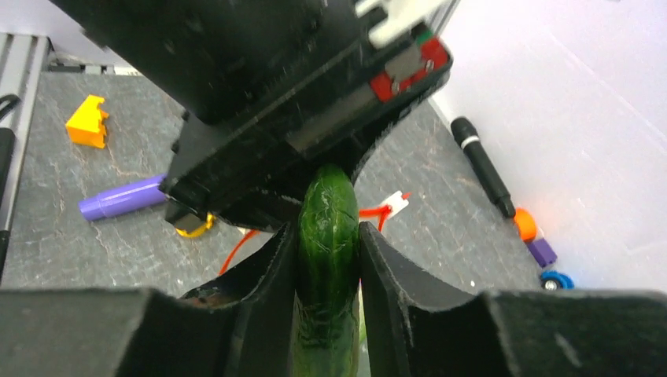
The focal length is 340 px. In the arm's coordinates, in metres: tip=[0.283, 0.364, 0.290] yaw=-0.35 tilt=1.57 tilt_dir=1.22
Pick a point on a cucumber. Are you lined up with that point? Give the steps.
Cucumber: pixel (325, 339)
Where the gripper would land if it went straight down: (328, 227)
Error right in the image ≈ 0.005 m
Error up in the image ≈ -0.042 m
Image right, in the arm's axes = (cos(yaw), sin(yaw)) = (cos(-0.35), sin(-0.35)) = (0.939, -0.343)
Image up, in the arm's axes = (-sin(yaw), cos(yaw)) = (0.343, 0.939)
Move = error right × image right + error up × image up = 0.005 × (0.939, -0.343) + (-0.042) × (0.343, 0.939) = (-0.010, -0.041) m
Target = tip + move = (0.283, 0.364) + (-0.010, -0.041) = (0.273, 0.323) m
Length of the move = √((-0.010)² + (-0.041)²) = 0.042 m
Lined up (within 0.02 m)? 0.042 ≥ 0.02, so no
